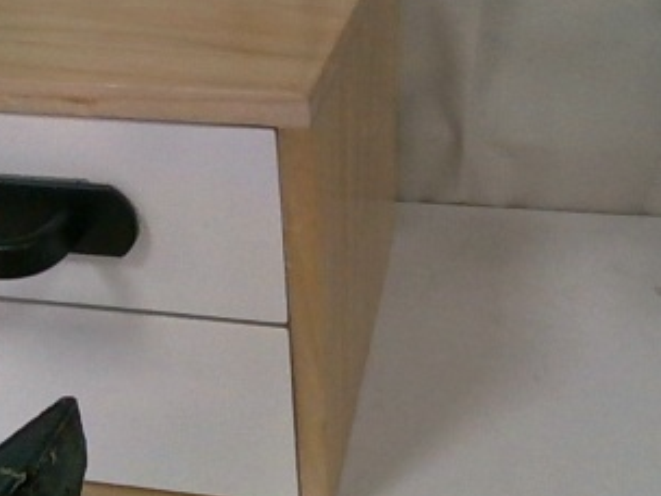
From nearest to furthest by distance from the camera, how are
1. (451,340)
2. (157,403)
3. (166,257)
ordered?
1. (166,257)
2. (157,403)
3. (451,340)

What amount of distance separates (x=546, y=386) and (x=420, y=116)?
0.201m

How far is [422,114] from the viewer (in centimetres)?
56.6

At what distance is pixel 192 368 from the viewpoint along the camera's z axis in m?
0.337

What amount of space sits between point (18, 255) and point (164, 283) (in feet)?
0.177

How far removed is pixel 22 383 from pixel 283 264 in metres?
0.135

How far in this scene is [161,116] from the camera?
0.280 meters

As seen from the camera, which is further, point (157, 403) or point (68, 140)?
point (157, 403)

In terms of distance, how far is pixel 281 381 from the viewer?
33.2 cm

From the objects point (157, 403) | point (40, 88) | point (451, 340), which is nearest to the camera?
point (40, 88)

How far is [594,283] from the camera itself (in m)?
0.532

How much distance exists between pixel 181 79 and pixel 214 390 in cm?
12.5

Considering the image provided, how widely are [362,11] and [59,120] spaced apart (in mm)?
144

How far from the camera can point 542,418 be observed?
17.30 inches

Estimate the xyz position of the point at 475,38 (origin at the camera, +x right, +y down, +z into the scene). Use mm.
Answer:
(89, -130, 529)

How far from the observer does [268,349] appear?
324 mm

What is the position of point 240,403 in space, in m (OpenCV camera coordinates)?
(-0.035, 0.061, 0.343)

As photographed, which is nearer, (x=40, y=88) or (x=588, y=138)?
(x=40, y=88)

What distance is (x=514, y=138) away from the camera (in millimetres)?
571

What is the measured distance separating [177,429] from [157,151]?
5.06 inches

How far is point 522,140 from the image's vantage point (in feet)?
1.869

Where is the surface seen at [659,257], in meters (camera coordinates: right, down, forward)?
(0.213, 0.006, 0.553)

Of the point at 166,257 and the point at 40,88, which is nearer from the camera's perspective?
the point at 40,88
